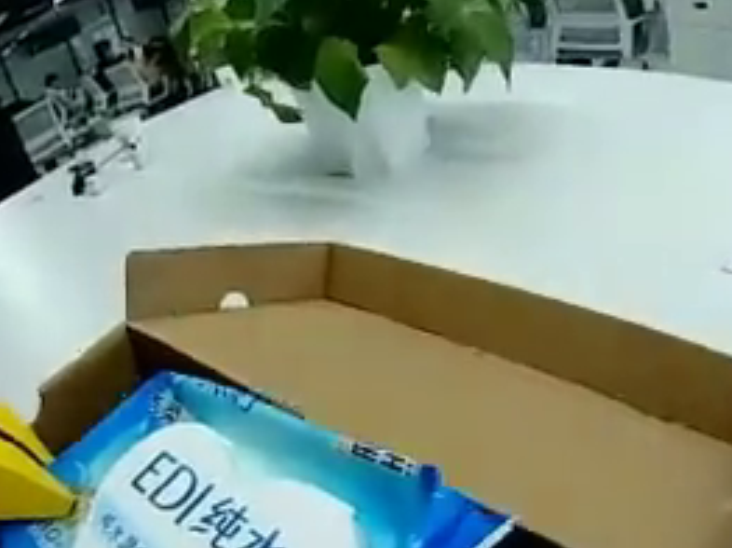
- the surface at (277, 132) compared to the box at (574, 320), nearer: the box at (574, 320)
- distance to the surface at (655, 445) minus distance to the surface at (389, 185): -415mm
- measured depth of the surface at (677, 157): 557mm
